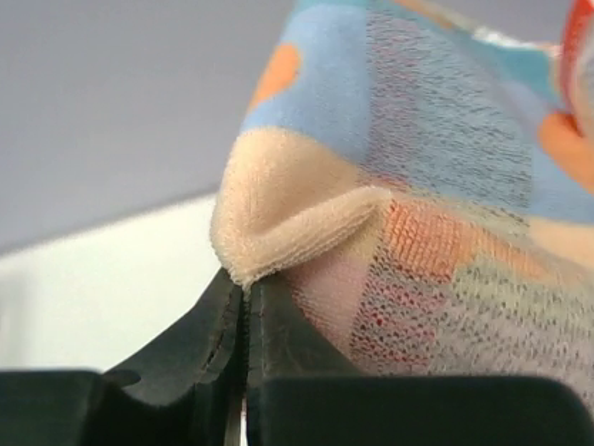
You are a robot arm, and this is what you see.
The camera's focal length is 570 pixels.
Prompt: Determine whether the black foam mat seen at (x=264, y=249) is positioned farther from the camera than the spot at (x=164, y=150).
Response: not in frame

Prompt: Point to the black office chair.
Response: no black office chair in this image

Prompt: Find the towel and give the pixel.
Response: (x=455, y=251)

